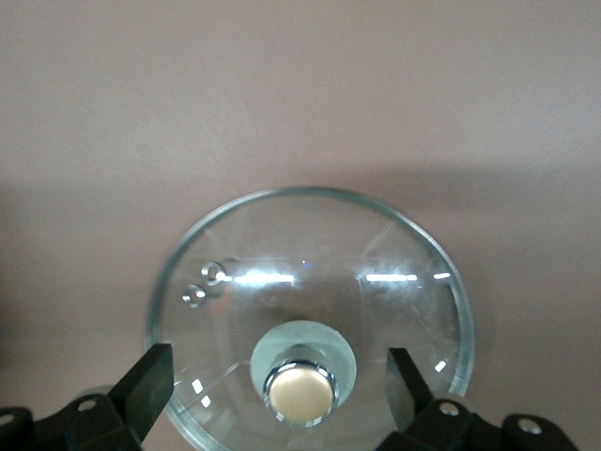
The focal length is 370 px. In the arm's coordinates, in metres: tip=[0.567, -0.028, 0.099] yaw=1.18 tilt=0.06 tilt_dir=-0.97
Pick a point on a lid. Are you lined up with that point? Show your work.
Lid: pixel (285, 298)
Going straight down, the gripper lands at: (294, 294)
Offset right in the picture ~ -0.006 m
Offset up in the picture ~ -0.003 m
Picture right, in the arm's axes = (cos(yaw), sin(yaw)) = (cos(1.18), sin(1.18)) = (0.381, 0.925)
Picture up, in the arm's axes = (-sin(yaw), cos(yaw)) = (-0.925, 0.381)
Move = offset right * picture right + offset up * picture up = -0.006 * (0.381, 0.925) + (-0.003) * (-0.925, 0.381) = (0.000, -0.007) m
New position = tip + move = (0.567, -0.028) + (0.000, -0.007) = (0.567, -0.035) m
Distance to move = sqrt(0.000**2 + (-0.007)**2) = 0.007 m
Lined up (within 0.02 m)? 0.007 < 0.02, so yes
